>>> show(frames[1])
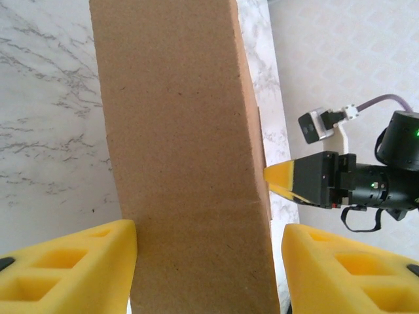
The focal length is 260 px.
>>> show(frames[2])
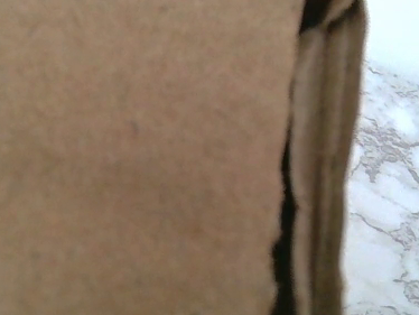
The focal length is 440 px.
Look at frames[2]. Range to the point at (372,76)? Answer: approximately 23.7 cm
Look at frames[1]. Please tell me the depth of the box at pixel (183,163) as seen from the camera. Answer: approximately 8.8 cm
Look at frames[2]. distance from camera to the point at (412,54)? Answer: approximately 24.8 cm
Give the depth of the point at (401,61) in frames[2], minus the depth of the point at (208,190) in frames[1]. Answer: 15.8 cm
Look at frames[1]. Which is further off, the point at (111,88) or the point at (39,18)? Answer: the point at (39,18)
